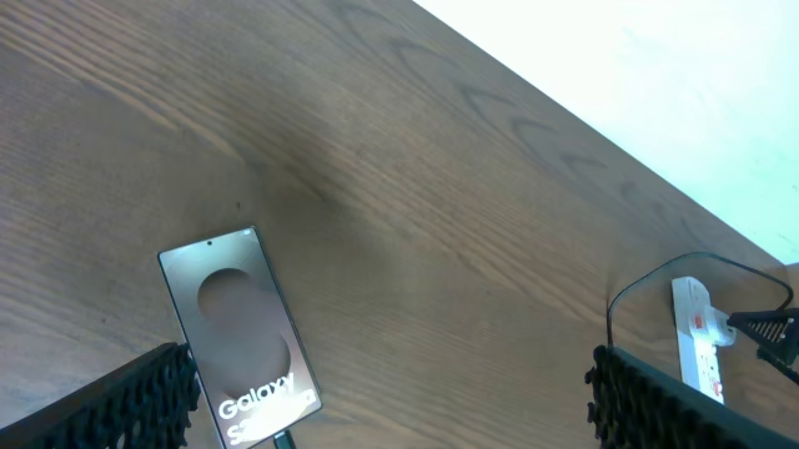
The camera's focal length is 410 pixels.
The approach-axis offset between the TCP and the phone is 18 centimetres.
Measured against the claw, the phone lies left.
